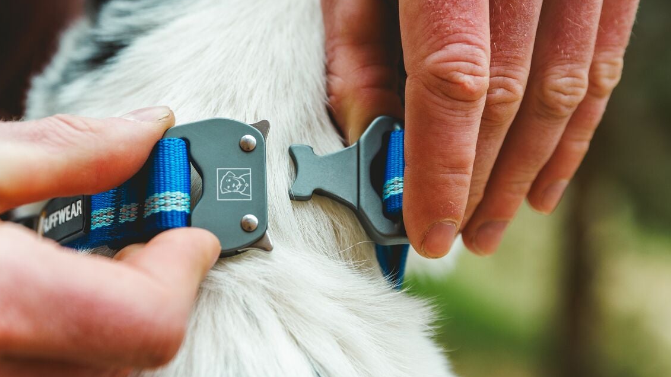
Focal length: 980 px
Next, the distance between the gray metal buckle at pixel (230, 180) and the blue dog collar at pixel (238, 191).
0.003 meters.
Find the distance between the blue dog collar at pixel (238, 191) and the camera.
0.238 meters.
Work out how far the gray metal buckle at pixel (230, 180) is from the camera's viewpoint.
0.238 meters.
